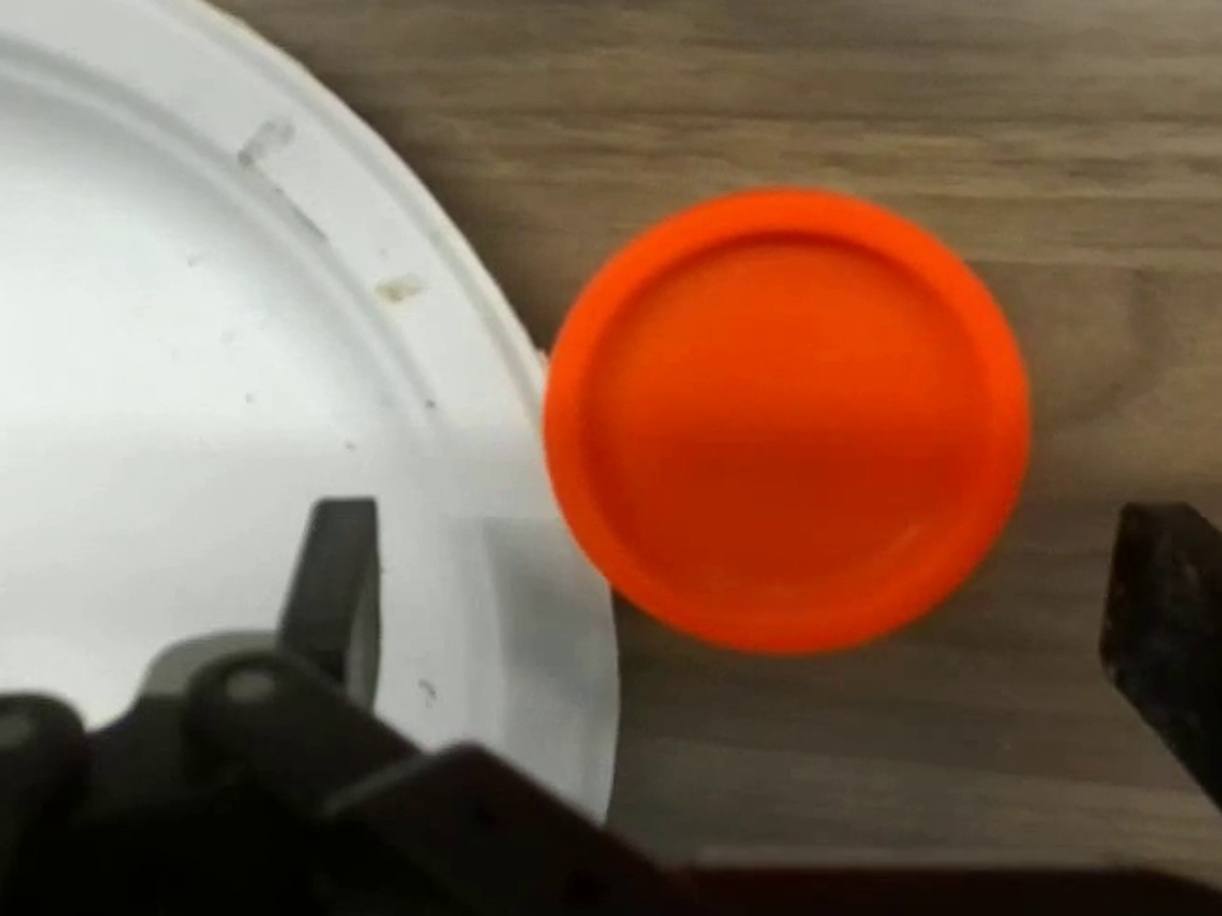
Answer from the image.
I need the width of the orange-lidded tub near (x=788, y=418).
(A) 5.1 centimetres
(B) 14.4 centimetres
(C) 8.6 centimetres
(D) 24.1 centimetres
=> (A)
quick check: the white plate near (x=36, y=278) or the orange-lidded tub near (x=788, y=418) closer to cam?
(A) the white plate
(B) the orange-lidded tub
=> (B)
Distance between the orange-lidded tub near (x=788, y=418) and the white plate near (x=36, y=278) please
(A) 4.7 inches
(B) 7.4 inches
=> (A)
